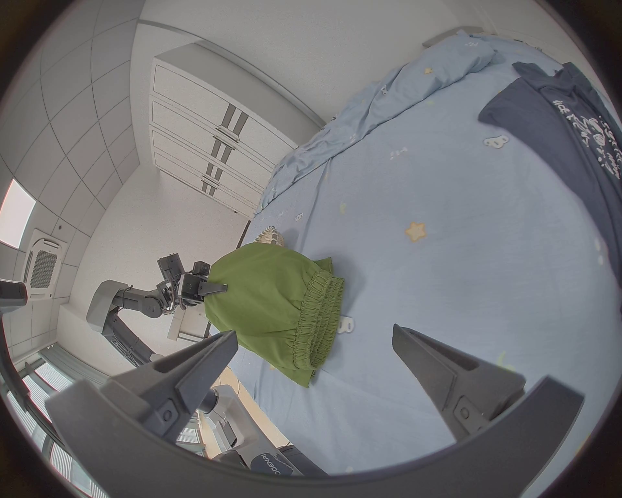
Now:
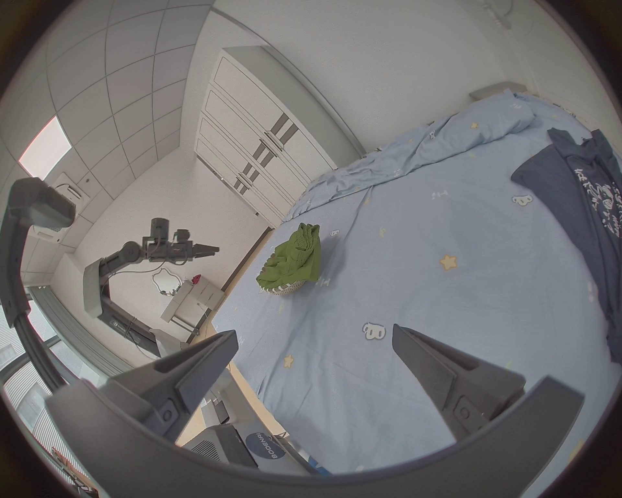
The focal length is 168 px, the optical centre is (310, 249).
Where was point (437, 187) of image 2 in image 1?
[396, 145]
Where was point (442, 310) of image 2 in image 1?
[413, 292]
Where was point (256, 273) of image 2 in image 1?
hidden
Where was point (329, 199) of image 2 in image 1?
[292, 182]
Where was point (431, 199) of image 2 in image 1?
[391, 159]
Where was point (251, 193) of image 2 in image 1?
[220, 192]
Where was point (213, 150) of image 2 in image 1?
[172, 159]
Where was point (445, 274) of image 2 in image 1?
[414, 247]
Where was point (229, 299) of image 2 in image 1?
hidden
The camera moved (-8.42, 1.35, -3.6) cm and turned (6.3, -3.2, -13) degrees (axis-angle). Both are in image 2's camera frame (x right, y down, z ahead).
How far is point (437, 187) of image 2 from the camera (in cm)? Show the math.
In image 1: (396, 145)
Lens distortion: too large to triangulate
Depth ≈ 42.0 cm
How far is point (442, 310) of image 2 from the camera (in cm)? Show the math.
In image 1: (413, 292)
Lens distortion: too large to triangulate
Depth ≈ 23.0 cm
